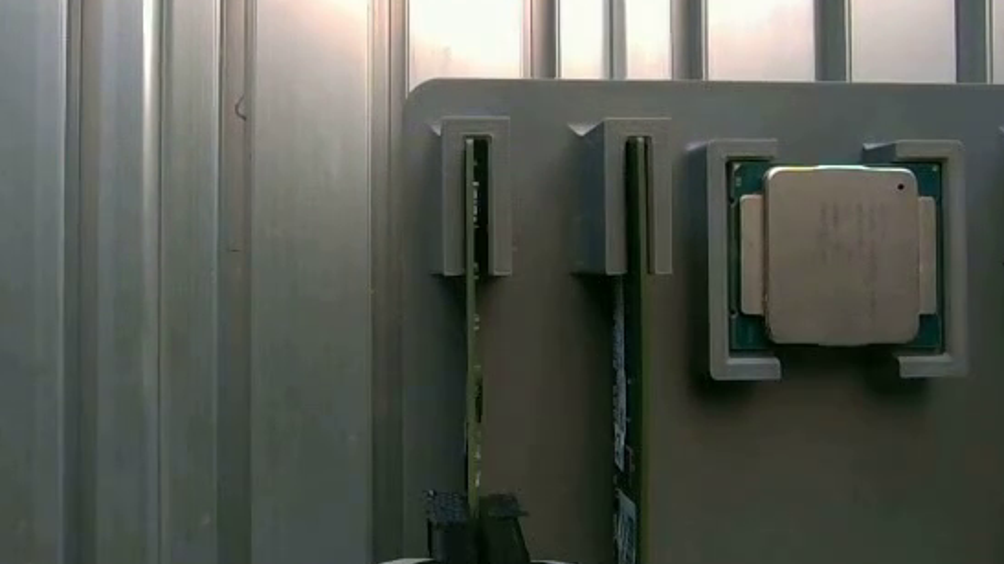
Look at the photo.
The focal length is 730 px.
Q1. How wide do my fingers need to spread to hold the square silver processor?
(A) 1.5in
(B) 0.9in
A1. (A)

